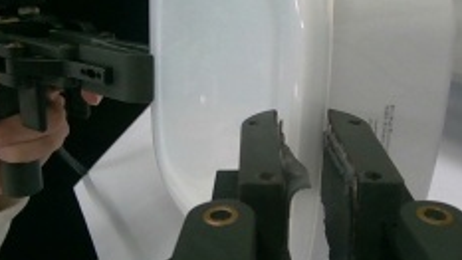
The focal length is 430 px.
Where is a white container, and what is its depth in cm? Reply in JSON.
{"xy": [302, 28], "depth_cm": 10.0}
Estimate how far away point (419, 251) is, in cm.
6.2
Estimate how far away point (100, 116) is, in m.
1.180
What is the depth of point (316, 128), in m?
0.106
